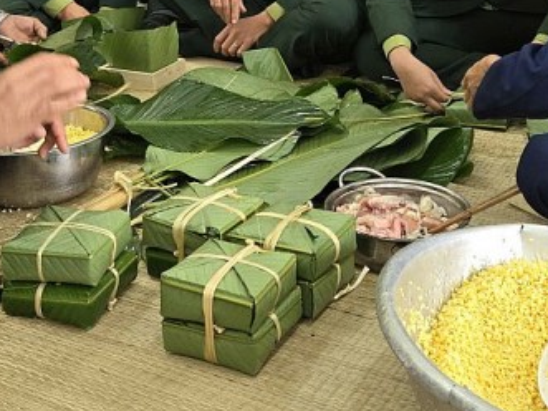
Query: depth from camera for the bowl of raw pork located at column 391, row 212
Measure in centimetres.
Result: 198.7 centimetres
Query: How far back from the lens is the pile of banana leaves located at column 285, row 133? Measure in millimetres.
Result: 2229 millimetres
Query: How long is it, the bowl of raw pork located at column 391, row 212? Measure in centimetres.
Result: 22.5 centimetres
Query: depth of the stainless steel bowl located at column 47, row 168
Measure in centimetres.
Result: 203.4 centimetres
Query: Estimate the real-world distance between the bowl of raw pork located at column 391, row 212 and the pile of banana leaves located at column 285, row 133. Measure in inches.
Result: 12.3 inches
